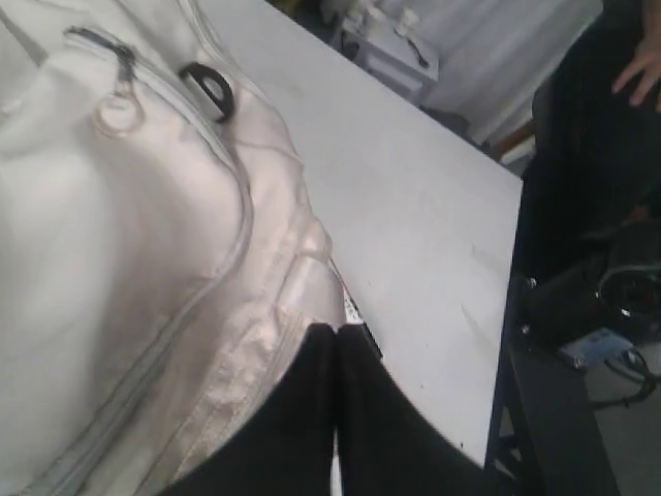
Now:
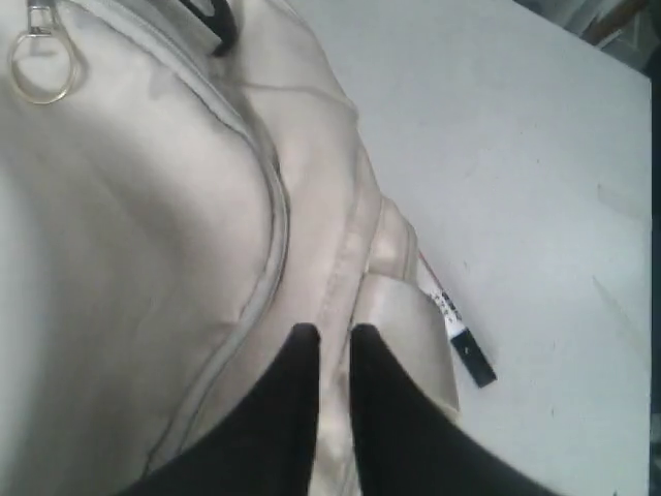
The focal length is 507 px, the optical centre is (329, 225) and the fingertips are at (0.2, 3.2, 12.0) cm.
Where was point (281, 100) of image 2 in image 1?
[257, 152]
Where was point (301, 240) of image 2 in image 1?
[258, 234]
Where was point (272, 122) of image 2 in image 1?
[249, 164]
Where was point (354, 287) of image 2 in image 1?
[289, 261]
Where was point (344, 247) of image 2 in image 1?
[285, 238]
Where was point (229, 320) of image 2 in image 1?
[208, 275]
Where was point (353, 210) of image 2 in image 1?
[294, 219]
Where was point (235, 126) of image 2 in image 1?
[227, 163]
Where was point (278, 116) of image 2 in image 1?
[253, 161]
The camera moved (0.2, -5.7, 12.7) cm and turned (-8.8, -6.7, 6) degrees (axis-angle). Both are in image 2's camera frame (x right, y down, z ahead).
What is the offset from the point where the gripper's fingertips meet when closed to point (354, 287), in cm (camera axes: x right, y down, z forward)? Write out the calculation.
Same point in image 1: (289, 261)
Lens distortion: small
With the camera's turn undone = (289, 261) rotated by (8.8, 6.7, -6) degrees = (348, 184)
Disparity in y = 184 - 287 = -103 px
Pixels from centre = 184 - 225 = -41 px
Depth = (focal length * move down - pixels from centre * move ahead) / disparity = (507 * (-5.7) - (-41) * 12.7) / (-103) = (-2889.9 - (-520.7)) / (-103) = -2369.2 / (-103) = 23.0 cm
Right of the camera = (x - centre x) * depth / focal length = (354 - 329) * 23.0 / 507 = 1.1 cm
Down from the camera = (y - centre y) * depth / focal length = (287 - 225) * 23.0 / 507 = 2.8 cm
Offset = (right, down, depth) - fingertips = (1.1, 2.8, 23.0) - (0.2, 3.2, 12.0) = (0.9, -0.4, 11.0) cm
Between the fingers? no
